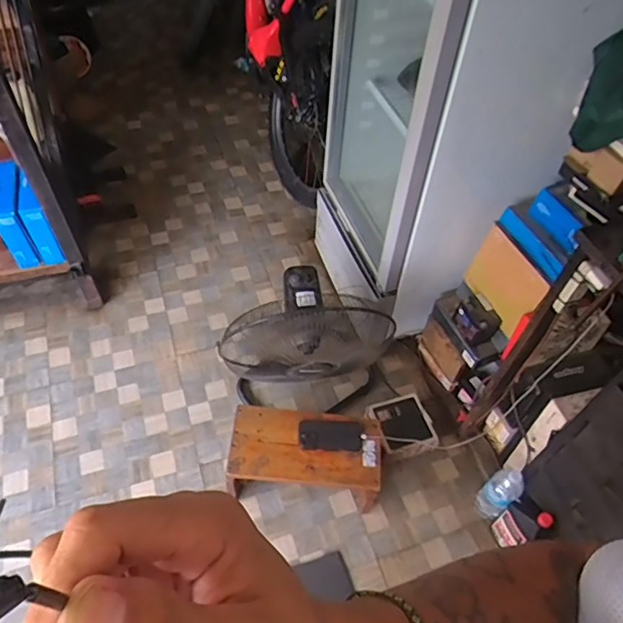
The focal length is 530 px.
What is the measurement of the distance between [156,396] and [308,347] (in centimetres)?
58.4

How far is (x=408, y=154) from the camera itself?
48.19 inches

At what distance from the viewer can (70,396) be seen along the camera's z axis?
1700 millimetres

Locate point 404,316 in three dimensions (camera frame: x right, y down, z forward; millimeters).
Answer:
(319, 19, 1828)

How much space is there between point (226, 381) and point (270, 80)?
4.110ft

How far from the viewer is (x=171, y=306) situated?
75.83 inches

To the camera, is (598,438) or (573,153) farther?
(573,153)

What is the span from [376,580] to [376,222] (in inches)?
41.71

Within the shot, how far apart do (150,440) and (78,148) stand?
3.677 ft

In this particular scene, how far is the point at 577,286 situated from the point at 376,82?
81.2 centimetres

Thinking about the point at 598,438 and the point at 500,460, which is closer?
the point at 598,438

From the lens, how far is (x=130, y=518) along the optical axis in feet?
0.557

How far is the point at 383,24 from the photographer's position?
1.337 m

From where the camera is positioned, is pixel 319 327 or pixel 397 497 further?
pixel 397 497

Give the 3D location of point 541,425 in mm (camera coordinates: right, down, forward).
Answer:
(598, 298, 1384)

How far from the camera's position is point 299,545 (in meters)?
1.472

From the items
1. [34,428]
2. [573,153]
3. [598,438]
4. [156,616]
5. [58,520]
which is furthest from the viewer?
[34,428]

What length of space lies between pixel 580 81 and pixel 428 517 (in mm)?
1178

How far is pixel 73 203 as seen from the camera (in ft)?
5.942

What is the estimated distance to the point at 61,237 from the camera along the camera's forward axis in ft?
5.252

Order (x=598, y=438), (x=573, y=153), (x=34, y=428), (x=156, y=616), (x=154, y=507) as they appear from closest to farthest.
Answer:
(x=156, y=616)
(x=154, y=507)
(x=598, y=438)
(x=573, y=153)
(x=34, y=428)

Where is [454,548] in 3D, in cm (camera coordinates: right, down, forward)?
(40.5, 67.1, 150.5)

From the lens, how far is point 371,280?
5.319ft
